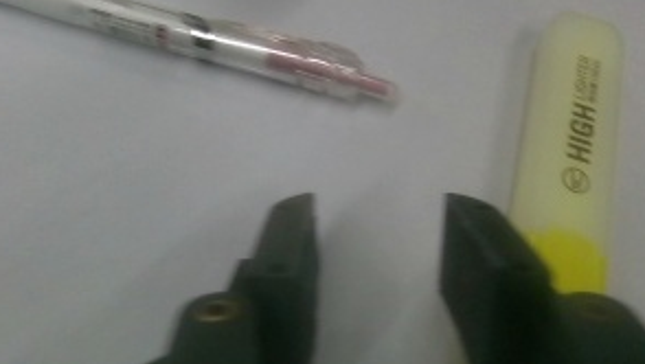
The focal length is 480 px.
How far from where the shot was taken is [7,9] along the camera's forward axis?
0.485 ft

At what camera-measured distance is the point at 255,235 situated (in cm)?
12.3

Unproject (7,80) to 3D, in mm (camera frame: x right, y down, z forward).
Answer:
(-89, -29, 137)

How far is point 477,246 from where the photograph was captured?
8.0 cm

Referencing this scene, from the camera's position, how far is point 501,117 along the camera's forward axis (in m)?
0.15

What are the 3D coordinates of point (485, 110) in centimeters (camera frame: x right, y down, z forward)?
(5.1, -2.2, 14.7)

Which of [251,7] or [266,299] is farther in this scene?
[251,7]

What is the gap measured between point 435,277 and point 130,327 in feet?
0.25

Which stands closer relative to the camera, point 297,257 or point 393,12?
point 297,257

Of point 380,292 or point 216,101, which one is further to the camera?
point 216,101

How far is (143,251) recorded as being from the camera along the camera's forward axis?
4.67 inches

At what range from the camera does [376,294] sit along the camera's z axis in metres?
0.12

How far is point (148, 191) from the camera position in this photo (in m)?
0.13

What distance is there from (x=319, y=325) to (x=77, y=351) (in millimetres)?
55

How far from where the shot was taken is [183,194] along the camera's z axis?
0.415ft

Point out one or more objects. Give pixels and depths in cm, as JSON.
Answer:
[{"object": "highlighter", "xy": [571, 115], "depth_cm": 13.2}, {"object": "pen", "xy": [165, 27], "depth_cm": 13.9}]

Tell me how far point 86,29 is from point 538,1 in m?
0.15

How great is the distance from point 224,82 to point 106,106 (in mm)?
34
